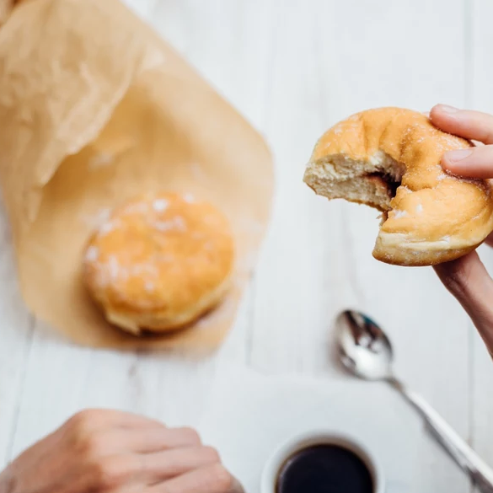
Q: Can the hand, opened 0.054 metres, get around the bitten donut seen at (x=405, y=185)?
A: no
Q: What depth does the camera see the bitten donut seen at (x=405, y=185) at in metres? Reply in plain English.
A: The distance from the camera to the bitten donut seen at (x=405, y=185) is 0.515 metres.
Q: Kindly provide the distance between the bitten donut seen at (x=405, y=185) and the metal spoon seen at (x=377, y=365). Use metres. Reply in plain English.
A: The actual distance between the bitten donut seen at (x=405, y=185) and the metal spoon seen at (x=377, y=365) is close to 0.175 metres.
